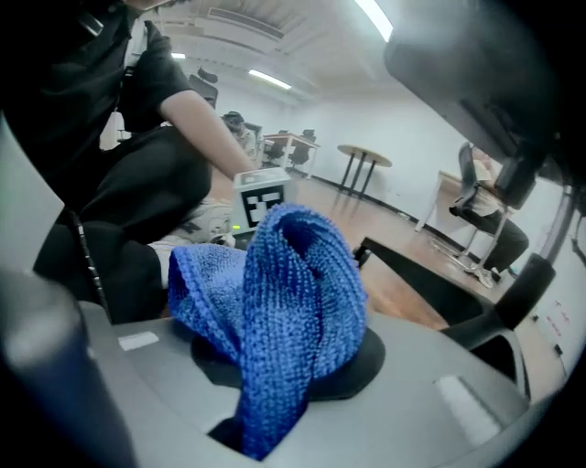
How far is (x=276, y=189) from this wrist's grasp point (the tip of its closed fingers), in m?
0.110

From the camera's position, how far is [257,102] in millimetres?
3072

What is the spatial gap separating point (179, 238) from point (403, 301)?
512mm

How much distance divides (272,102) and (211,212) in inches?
187.92

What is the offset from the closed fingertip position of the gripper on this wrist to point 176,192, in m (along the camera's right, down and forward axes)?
(-0.185, -0.115, 0.080)

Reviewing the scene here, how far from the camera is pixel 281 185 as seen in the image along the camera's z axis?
15.3cm

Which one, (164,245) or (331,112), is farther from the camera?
(331,112)

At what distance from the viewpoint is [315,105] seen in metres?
2.826

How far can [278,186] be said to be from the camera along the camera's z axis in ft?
0.502

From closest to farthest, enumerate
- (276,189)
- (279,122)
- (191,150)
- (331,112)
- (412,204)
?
(276,189) → (191,150) → (412,204) → (331,112) → (279,122)

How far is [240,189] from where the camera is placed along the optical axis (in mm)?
142

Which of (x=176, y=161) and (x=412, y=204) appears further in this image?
(x=412, y=204)

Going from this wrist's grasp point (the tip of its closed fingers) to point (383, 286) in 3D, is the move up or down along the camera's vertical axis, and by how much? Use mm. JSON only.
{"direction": "down", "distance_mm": 103}

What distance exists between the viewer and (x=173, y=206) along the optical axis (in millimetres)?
185

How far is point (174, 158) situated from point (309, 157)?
325.6 cm

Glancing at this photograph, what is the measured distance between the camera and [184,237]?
0.650 feet

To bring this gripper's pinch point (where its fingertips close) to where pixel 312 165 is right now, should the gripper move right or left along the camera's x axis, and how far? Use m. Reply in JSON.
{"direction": "right", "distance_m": 0.490}

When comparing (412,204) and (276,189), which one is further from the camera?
(412,204)

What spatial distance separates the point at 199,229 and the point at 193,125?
0.196 m

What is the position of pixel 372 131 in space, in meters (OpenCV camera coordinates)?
(1.545, -1.885, 2.078)

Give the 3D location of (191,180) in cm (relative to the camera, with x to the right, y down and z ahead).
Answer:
(-18.3, -9.0, 21.4)

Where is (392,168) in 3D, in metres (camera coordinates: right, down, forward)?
(1.759, -1.064, 1.972)

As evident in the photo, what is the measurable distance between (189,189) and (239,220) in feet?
0.474

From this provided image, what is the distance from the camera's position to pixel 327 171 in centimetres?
280.4

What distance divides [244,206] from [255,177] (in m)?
0.039

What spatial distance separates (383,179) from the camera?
2.104m

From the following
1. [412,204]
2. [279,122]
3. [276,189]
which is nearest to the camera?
[276,189]
